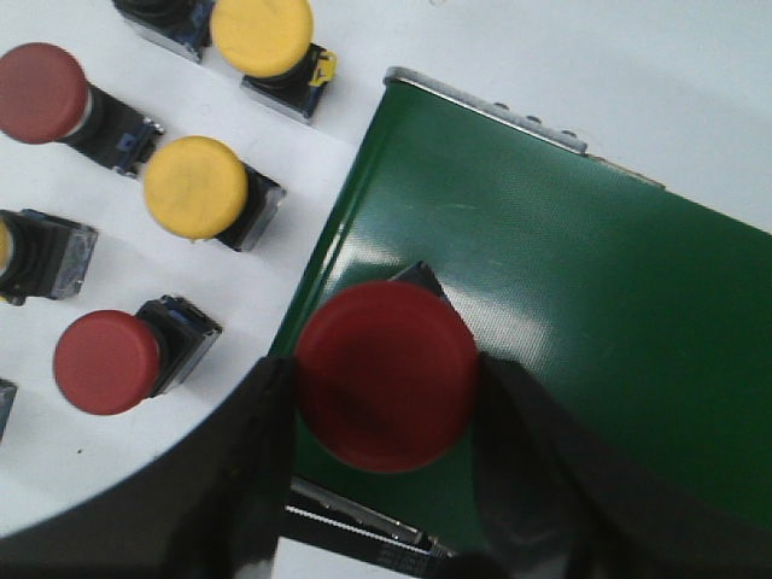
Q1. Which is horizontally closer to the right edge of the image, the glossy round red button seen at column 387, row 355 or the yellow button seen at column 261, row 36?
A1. the glossy round red button

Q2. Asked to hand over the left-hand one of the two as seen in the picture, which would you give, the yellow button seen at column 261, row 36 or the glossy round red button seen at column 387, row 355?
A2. the yellow button

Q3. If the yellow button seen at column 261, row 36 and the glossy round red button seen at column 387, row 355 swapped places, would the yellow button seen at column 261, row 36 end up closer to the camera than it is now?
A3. yes

